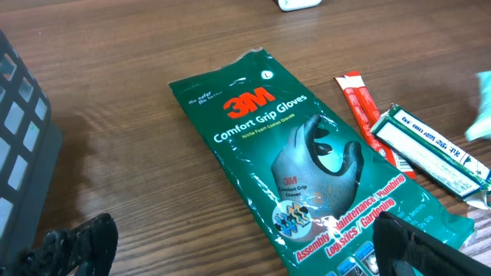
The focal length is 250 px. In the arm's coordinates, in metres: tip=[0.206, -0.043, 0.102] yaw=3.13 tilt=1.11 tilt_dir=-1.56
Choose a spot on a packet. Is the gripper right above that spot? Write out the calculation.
Packet: at (316, 183)
Spot straight below the gripper: below the image
Error right in the image ≈ 0.059 m
Error up in the image ≈ 0.070 m
Image right, in the arm's axes = (cos(yaw), sin(yaw)) = (cos(3.13), sin(3.13)) = (-1.000, 0.012)
Image up, in the arm's axes = (-sin(yaw), cos(yaw)) = (-0.012, -1.000)
Move = error right × image right + error up × image up = 0.059 × (-1.000, 0.012) + 0.070 × (-0.012, -1.000) = (-0.060, -0.069) m
New position = tip + move = (0.206, -0.043) + (-0.060, -0.069) = (0.146, -0.112) m
Distance to move = √((-0.060)² + (-0.069)²) = 0.091 m
Lined up (within 0.02 m)? 0.091 ≥ 0.02, so no
